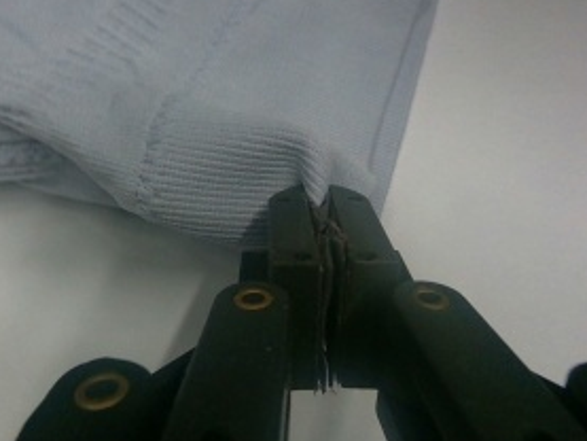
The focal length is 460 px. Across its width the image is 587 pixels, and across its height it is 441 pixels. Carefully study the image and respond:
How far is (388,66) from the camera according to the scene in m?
0.16

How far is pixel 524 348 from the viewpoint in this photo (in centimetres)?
12.8

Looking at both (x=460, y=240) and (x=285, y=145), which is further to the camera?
(x=460, y=240)

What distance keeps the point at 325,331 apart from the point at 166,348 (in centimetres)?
5.5

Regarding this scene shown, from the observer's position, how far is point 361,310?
81 mm

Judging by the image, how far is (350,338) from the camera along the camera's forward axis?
82mm

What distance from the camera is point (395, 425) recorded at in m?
0.07

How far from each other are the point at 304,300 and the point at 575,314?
0.307ft

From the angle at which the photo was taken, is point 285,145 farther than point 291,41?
No

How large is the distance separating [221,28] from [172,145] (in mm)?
59

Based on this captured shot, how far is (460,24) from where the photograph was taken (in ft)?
0.55

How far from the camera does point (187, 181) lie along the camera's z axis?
0.09 m

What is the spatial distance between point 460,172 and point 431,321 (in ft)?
0.29

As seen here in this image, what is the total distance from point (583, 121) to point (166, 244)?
0.465ft

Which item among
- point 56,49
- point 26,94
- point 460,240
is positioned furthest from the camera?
point 460,240

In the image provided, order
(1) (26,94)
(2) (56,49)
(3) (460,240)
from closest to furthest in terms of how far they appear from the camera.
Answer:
(1) (26,94) < (2) (56,49) < (3) (460,240)

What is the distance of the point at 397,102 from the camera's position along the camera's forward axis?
15.4cm

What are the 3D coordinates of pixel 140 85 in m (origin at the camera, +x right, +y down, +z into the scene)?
(-0.035, -0.031, 0.103)

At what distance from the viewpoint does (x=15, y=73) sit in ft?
0.31

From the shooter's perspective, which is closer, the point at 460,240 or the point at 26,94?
the point at 26,94

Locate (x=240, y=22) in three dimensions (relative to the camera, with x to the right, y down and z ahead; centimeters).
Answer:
(-1.6, -6.1, 13.9)

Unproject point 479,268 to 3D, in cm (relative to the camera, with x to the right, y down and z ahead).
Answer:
(5.3, 1.4, 13.5)

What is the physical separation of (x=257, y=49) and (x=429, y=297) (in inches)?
3.82
